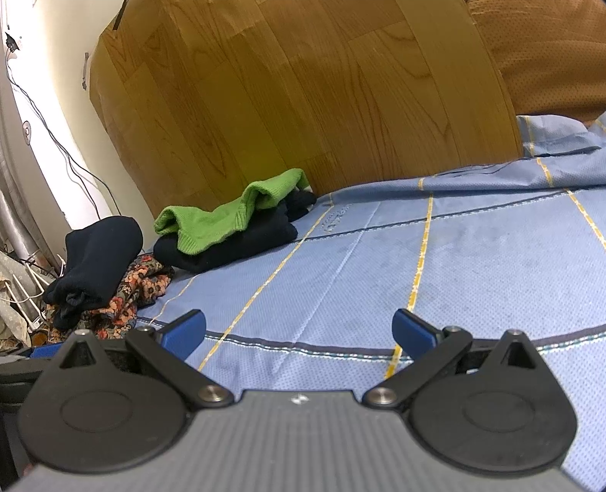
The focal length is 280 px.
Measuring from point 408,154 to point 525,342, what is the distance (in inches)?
14.04

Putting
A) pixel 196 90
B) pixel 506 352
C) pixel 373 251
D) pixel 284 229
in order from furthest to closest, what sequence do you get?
pixel 196 90
pixel 284 229
pixel 373 251
pixel 506 352

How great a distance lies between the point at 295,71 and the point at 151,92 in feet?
1.04

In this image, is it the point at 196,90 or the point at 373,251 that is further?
the point at 196,90

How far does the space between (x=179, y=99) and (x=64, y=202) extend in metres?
0.50

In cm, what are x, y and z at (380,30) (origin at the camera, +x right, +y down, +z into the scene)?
(10.4, -28.4, 28.7)

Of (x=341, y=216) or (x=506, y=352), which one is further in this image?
(x=341, y=216)

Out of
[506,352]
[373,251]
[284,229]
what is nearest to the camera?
[506,352]

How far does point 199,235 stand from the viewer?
415 mm

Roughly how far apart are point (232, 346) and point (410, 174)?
329 mm

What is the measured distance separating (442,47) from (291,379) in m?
0.40

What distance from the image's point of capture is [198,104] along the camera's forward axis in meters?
0.45

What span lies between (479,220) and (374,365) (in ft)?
0.54

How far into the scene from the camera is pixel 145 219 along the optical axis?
27.23 inches

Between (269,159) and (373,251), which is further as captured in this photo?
(269,159)

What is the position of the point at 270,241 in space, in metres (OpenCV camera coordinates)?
(-0.042, -0.006, 0.362)

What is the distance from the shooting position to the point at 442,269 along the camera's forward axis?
0.639 feet

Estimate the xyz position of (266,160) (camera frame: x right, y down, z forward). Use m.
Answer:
(-0.061, -0.145, 0.469)

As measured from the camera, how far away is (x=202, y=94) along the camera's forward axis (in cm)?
43.2

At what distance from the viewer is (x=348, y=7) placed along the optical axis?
0.28 m

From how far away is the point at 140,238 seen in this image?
1.393 feet

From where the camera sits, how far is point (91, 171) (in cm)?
67.0

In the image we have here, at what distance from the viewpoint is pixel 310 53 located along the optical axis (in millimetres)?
338
